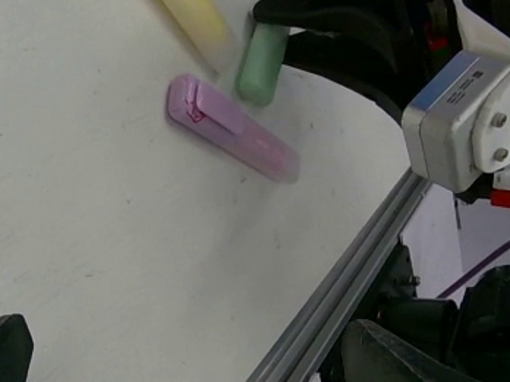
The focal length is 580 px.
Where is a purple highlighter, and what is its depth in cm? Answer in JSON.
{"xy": [197, 106], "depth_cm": 27.8}
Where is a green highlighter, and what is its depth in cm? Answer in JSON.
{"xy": [263, 62], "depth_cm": 33.5}
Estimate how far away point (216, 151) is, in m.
0.32
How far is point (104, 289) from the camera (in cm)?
25.2
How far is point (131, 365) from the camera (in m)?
0.27
